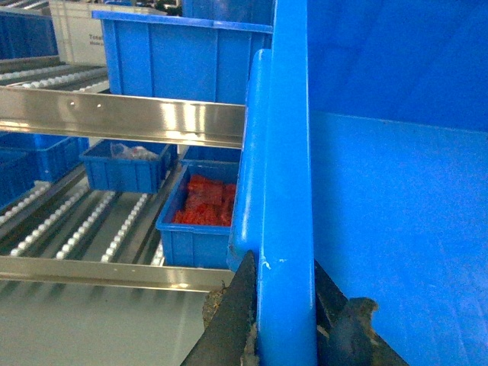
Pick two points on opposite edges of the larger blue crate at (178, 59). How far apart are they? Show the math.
Physical span ≈ 15.0 cm
Opposite edges: (176, 98), (182, 18)
Span in pixels = √((182 - 176)² + (98 - 18)²) = 80 px
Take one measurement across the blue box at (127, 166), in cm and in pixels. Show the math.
Physical span ≈ 33.4 cm
Opposite edges: (85, 163), (168, 169)
Span in pixels = √((168 - 85)² + (169 - 163)²) = 83 px
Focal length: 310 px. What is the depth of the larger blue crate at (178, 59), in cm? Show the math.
Depth = focal length × physical span / span in pixels = 310 × 15.0 / 80 = 58.1 cm
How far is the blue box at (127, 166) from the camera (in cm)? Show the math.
Depth = focal length × physical span / span in pixels = 310 × 33.4 / 83 = 124.7 cm
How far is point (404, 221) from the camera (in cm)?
27.0
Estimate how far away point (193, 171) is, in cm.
127.7
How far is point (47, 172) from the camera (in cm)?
134.9
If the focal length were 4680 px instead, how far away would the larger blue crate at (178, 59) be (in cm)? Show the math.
Depth = focal length × physical span / span in pixels = 4680 × 15.0 / 80 = 877.5 cm
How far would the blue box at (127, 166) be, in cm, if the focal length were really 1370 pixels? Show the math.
Depth = focal length × physical span / span in pixels = 1370 × 33.4 / 83 = 551.3 cm
